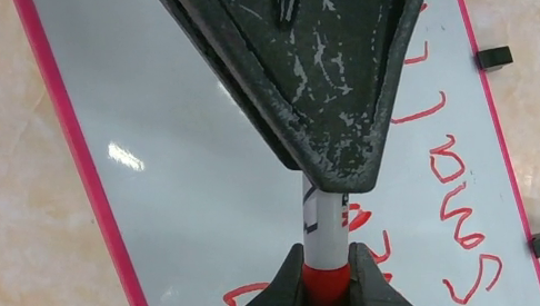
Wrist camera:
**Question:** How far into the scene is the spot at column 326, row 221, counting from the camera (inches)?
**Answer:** 3.9 in

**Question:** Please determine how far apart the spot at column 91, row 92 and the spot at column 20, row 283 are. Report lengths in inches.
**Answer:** 13.8 in

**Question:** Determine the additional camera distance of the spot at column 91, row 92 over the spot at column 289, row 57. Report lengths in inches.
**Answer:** 4.9 in

